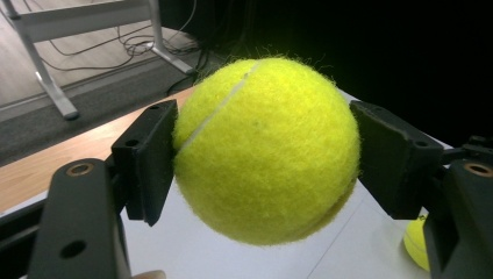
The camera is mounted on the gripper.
Jaw opening for the tennis ball @ (x=265, y=136)? Round it. Tell me briefly.
Answer: To grasp the tennis ball @ (x=265, y=136), the gripper must open about 7 cm.
